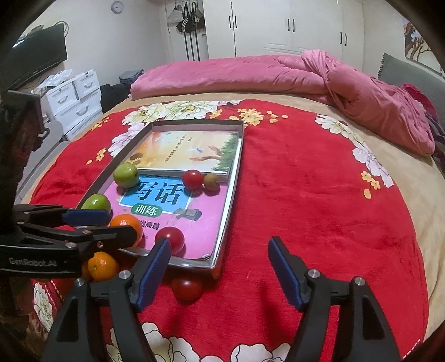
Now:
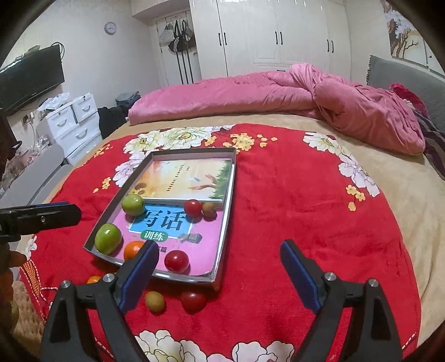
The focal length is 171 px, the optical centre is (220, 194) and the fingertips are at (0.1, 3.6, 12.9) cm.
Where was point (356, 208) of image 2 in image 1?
[372, 196]
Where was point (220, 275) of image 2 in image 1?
[222, 259]
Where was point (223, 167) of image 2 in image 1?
[228, 139]
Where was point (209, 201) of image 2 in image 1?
[212, 173]
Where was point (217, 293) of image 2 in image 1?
[217, 281]
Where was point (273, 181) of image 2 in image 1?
[284, 158]
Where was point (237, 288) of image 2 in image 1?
[242, 277]
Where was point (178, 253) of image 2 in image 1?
[172, 230]
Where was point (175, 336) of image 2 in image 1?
[163, 332]
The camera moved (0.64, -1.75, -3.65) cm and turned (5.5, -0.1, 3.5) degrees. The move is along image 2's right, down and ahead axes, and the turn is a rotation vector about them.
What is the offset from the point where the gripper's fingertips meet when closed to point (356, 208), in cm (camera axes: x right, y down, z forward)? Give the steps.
Match in image 1: (372, 196)
Lens distortion: too large to triangulate
Estimated depth ≈ 23.1 cm
Right of the camera ≈ 24.2 cm
Down from the camera ≈ 2.4 cm
Offset = (right, down, depth) - fingertips = (24.2, 2.4, 23.1) - (0.1, 3.6, 12.9) = (24.1, -1.2, 10.2) cm
Between the fingers? no
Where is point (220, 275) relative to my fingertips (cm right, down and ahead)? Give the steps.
Match in image 1: (222, 259)
Lens distortion: small
With the camera's turn undone = (222, 259) rotated by (-5.5, 0.1, -3.5) degrees = (227, 278)
Disparity in x = 227 - 220 = 7 px, too small to triangulate
Estimated depth ≈ 19.1 cm
Right of the camera ≈ 0.0 cm
Down from the camera ≈ 9.7 cm
Offset = (right, down, depth) - fingertips = (0.0, 9.7, 19.1) - (0.1, 3.6, 12.9) = (-0.1, 6.1, 6.2) cm
Between the fingers? no
